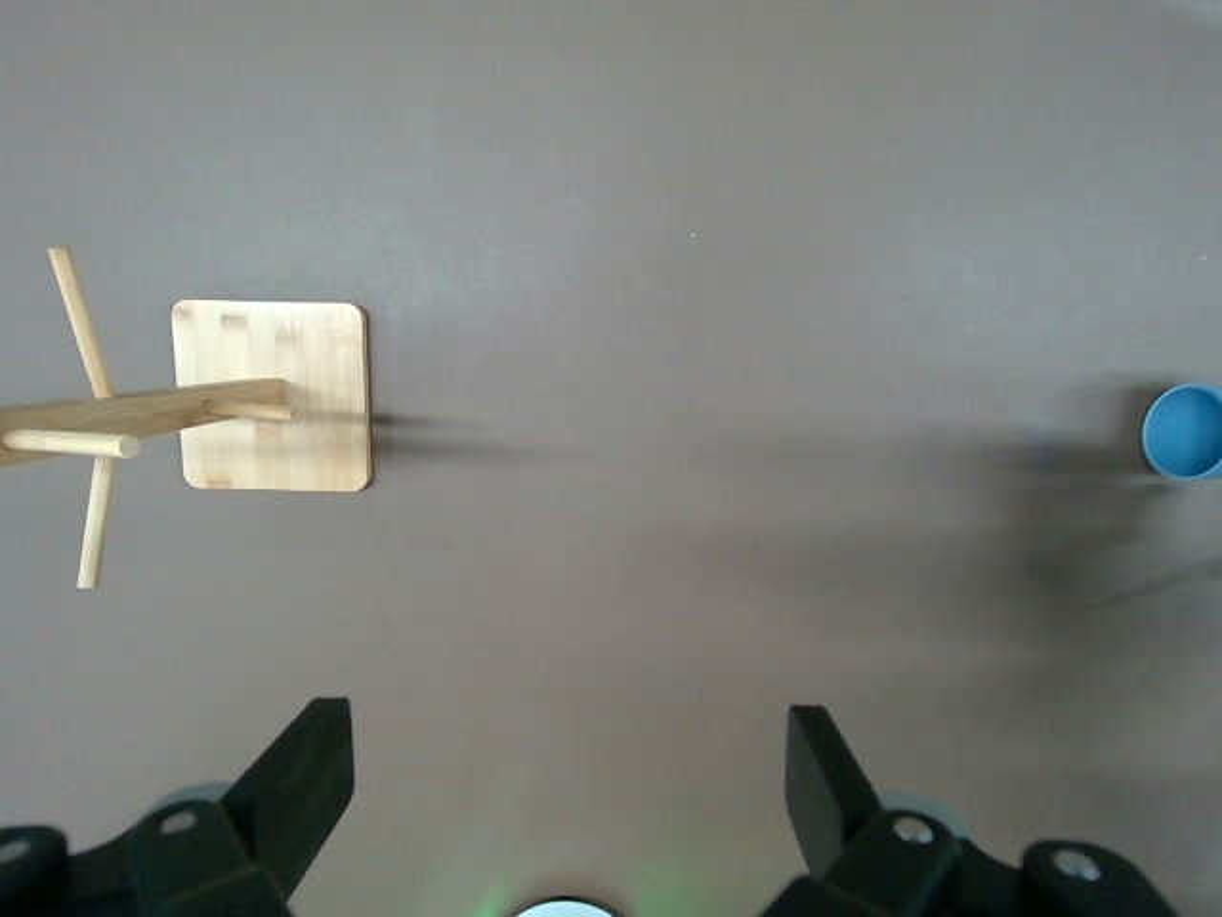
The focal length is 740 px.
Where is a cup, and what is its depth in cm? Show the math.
Pixel: (1184, 430)
Edges: (1180, 384), (1180, 480)
Size in the image = 480 - 384 = 96 px
Actual size ~ 8.2 cm
Distance = focal length * actual size / size in the image = 740 * 8.2 / 96 = 63.2 cm
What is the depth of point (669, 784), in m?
0.70
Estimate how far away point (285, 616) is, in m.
0.67
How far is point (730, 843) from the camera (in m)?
0.71
